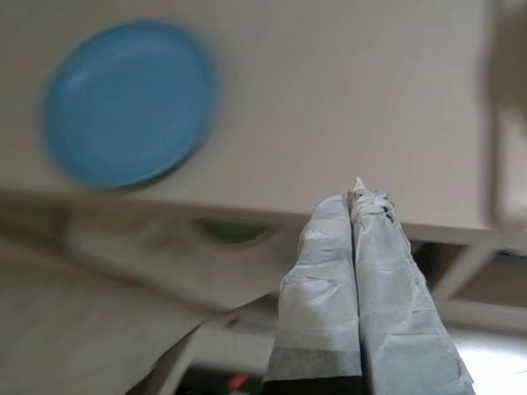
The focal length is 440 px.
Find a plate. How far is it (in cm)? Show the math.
Location: (127, 101)
Opposite edges: (46, 150), (212, 59)
Size in the image = sqrt((212 - 46)^2 + (150 - 59)^2) = 189 px
True size: about 19.7 cm
Depth = focal length * true size / size in the image = 440 * 19.7 / 189 = 45.9 cm
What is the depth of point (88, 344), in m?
1.322
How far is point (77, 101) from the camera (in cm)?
47.7
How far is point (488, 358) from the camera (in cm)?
111.3
